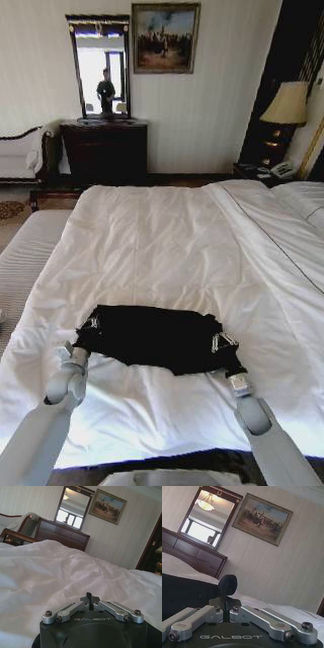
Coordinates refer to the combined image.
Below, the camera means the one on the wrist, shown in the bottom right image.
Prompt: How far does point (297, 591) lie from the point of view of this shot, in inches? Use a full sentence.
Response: Relative to the camera, point (297, 591) sits at a depth of 145.2 inches.

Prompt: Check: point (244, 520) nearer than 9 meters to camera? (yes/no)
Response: yes

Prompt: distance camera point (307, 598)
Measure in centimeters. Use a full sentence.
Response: The depth of point (307, 598) is 369.1 centimeters.

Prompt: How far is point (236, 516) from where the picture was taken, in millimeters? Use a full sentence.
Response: From the lens, point (236, 516) is about 3661 millimeters away.

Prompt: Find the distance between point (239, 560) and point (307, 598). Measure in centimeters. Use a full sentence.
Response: The 3D distance between point (239, 560) and point (307, 598) comes to 120.1 centimeters.

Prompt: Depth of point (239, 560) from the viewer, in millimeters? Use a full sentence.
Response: The distance between the lens and point (239, 560) is 3659 millimeters.

